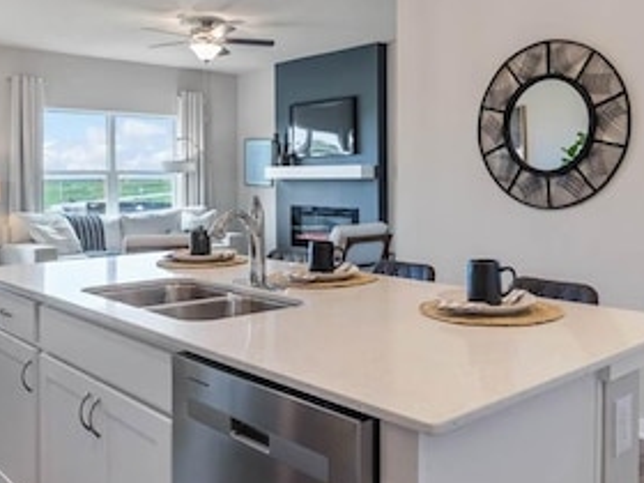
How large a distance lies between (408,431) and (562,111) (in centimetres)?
267

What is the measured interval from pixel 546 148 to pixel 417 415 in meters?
2.68

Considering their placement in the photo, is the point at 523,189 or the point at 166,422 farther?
the point at 523,189

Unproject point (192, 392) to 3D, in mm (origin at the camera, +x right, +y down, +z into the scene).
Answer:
(-278, 326, 1546)

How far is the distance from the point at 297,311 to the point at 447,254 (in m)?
2.26

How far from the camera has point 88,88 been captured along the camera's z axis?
8.11 meters

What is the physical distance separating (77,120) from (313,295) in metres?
6.81

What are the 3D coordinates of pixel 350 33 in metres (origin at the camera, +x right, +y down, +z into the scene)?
(0.30, -2.06, 6.88)

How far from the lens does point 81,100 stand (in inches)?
317

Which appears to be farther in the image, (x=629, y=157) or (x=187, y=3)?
(x=187, y=3)

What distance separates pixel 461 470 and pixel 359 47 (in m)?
6.77

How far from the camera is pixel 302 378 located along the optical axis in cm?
125

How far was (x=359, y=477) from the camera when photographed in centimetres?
115

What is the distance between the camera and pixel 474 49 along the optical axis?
12.3 ft

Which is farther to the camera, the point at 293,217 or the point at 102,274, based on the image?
the point at 293,217

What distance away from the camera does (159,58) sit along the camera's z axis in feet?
26.9

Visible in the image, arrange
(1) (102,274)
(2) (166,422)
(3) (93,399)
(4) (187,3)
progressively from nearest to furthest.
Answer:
(2) (166,422), (3) (93,399), (1) (102,274), (4) (187,3)

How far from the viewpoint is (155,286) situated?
8.00ft

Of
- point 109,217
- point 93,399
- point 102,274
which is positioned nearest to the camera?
point 93,399

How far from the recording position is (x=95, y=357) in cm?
192

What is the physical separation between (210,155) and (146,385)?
25.3 ft

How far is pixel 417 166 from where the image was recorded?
4.14 m

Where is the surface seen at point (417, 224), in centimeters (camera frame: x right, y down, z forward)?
(58, -10, 416)
